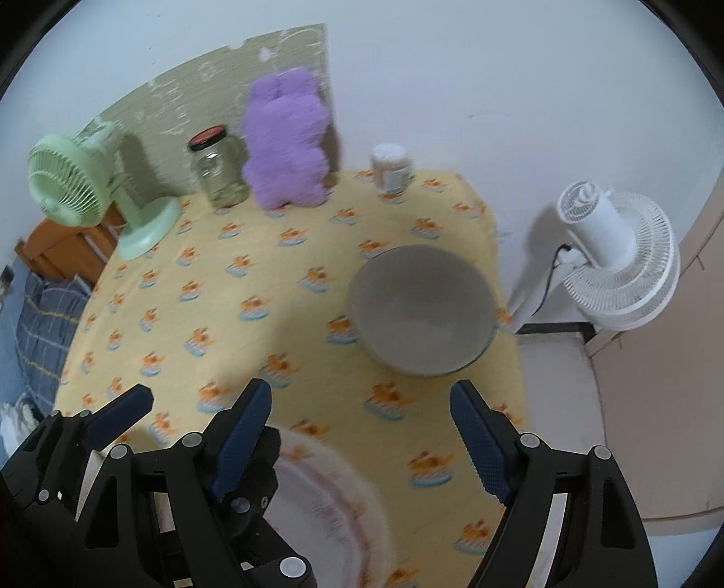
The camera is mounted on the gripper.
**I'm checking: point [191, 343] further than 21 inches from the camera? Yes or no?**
No

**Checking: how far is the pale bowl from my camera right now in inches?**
10.6 inches

